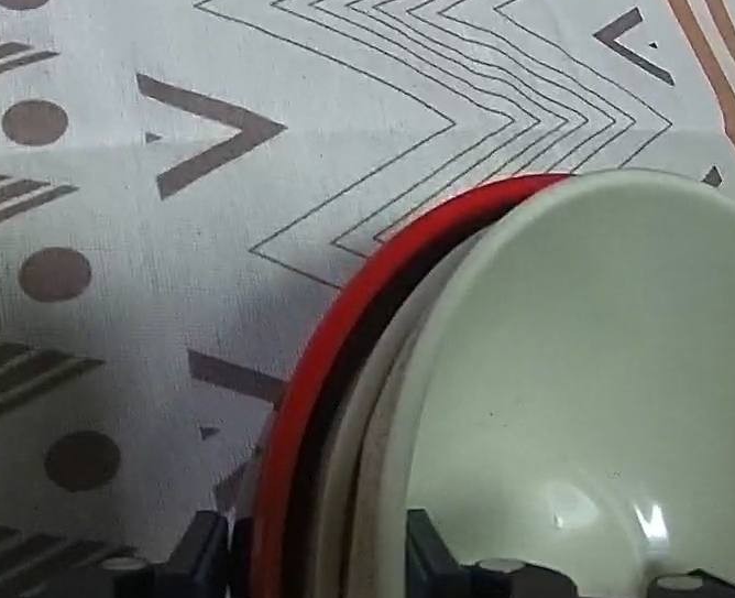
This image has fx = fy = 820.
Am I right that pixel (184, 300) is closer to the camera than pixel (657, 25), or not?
Yes

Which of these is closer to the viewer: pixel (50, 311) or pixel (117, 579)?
Pixel (117, 579)

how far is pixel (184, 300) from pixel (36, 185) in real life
4.8 cm

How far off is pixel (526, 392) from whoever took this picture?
18.8 cm

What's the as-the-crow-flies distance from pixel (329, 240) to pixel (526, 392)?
7.2 cm

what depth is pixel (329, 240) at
22.7 cm

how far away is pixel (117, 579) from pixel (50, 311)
10.7 cm

